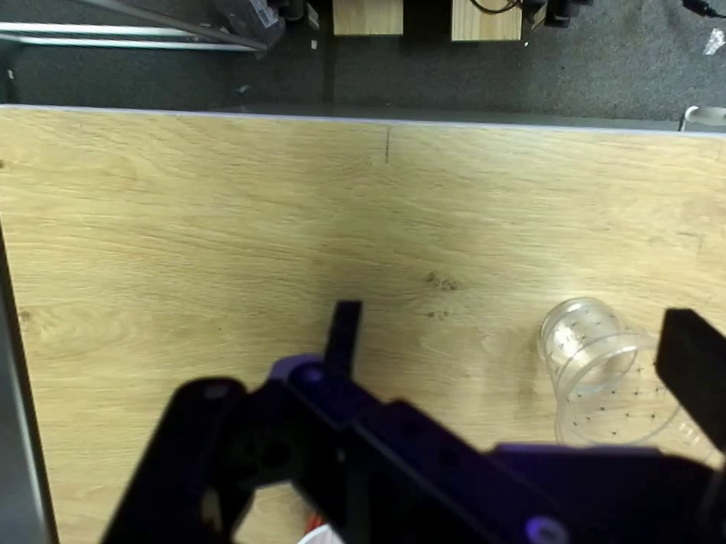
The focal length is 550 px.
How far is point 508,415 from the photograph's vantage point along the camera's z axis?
1.513ft

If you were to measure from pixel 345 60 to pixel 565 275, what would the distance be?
3.000 feet

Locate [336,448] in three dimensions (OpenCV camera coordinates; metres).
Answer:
(-0.005, 0.032, 0.101)

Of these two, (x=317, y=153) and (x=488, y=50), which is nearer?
(x=317, y=153)

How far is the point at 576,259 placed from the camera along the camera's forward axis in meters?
0.415

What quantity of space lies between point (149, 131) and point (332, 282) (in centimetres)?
17.2

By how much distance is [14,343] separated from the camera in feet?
1.580

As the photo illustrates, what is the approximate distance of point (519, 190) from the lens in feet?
1.323

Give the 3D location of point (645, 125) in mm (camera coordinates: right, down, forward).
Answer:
(209, -109, 398)

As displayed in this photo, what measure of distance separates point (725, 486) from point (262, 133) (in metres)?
0.377

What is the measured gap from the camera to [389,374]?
0.458 metres

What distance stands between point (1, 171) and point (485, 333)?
0.386 meters

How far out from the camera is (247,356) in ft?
1.515

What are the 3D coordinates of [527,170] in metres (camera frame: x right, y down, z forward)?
(0.120, -0.074, 0.398)

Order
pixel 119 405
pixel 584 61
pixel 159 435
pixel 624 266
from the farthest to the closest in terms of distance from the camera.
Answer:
pixel 584 61
pixel 119 405
pixel 624 266
pixel 159 435

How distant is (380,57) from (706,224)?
0.917m

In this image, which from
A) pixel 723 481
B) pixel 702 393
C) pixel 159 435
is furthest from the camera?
pixel 702 393

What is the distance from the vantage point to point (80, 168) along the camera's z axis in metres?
0.424

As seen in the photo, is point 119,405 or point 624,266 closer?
point 624,266

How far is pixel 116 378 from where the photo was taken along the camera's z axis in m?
0.478

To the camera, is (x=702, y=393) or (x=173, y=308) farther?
(x=173, y=308)

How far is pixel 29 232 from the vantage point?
44.3cm

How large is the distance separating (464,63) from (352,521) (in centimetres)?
120.1
